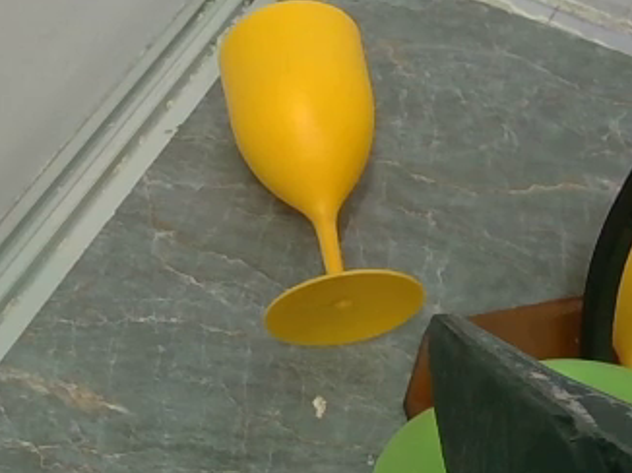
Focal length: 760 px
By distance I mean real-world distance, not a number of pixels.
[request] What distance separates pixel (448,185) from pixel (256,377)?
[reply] I'd say 16.7 cm.
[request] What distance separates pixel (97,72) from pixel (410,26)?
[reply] I'd say 21.4 cm.
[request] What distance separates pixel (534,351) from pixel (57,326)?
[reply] I'd say 24.1 cm.
